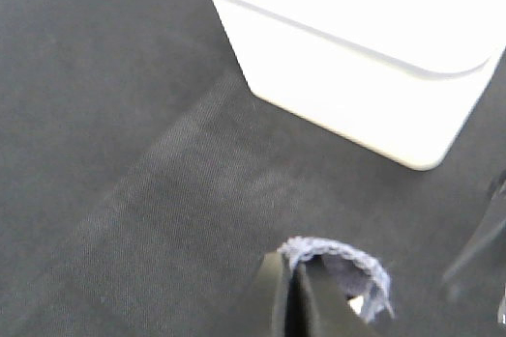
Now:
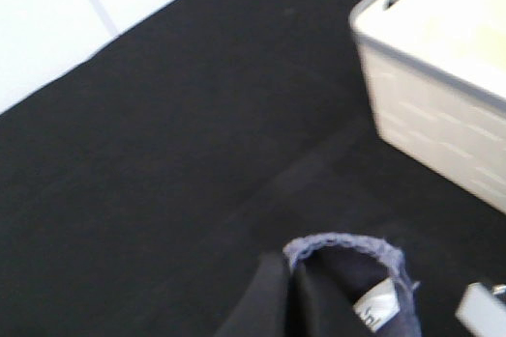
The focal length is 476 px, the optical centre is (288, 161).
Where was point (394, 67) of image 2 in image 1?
[243, 17]
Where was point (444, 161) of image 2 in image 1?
[309, 106]
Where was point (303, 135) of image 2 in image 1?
[172, 100]
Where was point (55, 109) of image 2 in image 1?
out of view
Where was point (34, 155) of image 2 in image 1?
out of view
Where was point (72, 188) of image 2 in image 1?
out of view
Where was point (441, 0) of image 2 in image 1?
out of view
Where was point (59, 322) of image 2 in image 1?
out of view
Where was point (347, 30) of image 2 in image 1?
out of view
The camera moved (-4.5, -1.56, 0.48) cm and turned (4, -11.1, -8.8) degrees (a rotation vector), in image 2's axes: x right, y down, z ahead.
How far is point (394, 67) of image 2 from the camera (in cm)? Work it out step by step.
Match in image 1: (243, 17)
Lens distortion: small
Without the rotation = (243, 17) rotated by (-4, 11.1, 8.8) degrees = (355, 54)
Disparity in x = 355 - 394 = -39 px
Pixels from centre = 355 - 288 = 67 px
Depth = (focal length · move right - pixels from centre · move ahead) / disparity = (476 · (-4.5) - 67 · 0.48) / (-39) = (-2142 - 32.16) / (-39) = -2174.16 / (-39) = 55.7 cm
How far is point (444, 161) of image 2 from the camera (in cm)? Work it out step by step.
Match in image 1: (309, 106)
Lens distortion: small
Without the rotation = (309, 106) rotated by (-4, 11.1, 8.8) degrees = (409, 149)
Disparity in x = 409 - 444 = -35 px
Pixels from centre = 409 - 288 = 121 px
Depth = (focal length · move right - pixels from centre · move ahead) / disparity = (476 · (-4.5) - 121 · 0.48) / (-35) = (-2142 - 58.08) / (-35) = -2200.08 / (-35) = 62.9 cm
